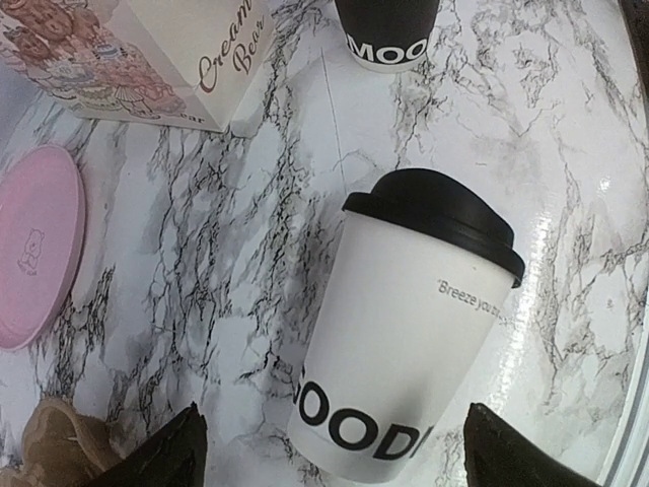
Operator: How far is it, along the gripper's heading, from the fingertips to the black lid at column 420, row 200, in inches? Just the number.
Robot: 2
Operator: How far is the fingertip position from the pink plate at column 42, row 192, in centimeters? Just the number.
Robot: 35
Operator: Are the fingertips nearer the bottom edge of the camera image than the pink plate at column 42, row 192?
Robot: yes
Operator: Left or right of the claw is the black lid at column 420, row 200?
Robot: right
